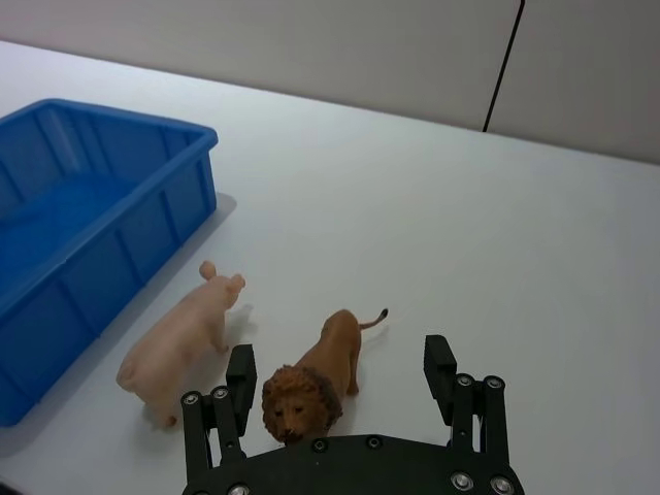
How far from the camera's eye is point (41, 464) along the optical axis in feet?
0.671

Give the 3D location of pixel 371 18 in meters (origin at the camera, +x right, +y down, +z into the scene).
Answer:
(0.051, -0.268, 0.469)

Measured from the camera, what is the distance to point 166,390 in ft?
0.669

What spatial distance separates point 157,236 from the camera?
294 millimetres

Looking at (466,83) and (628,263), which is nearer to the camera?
(628,263)

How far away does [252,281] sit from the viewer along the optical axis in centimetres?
30.5

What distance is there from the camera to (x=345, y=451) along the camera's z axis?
109 millimetres

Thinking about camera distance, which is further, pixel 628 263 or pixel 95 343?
pixel 628 263

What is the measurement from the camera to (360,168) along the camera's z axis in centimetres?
42.5

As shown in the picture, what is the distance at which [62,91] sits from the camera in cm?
55.0

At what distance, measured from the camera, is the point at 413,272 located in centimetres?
31.7

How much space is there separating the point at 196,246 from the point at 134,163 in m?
0.112

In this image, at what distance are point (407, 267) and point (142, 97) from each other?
1.441ft

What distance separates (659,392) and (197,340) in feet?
0.914

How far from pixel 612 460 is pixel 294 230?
10.22 inches

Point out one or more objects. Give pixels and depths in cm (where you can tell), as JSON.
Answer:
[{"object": "box", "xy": [155, 227], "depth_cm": 28.8}, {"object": "tabletop", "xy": [465, 227], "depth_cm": 35.9}, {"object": "brown lion", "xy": [325, 371]}, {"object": "pink pig", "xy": [179, 345], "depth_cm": 20.6}]

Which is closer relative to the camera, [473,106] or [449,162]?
[449,162]

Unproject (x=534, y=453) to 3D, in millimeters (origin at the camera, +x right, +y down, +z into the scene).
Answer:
(112, 112, 219)
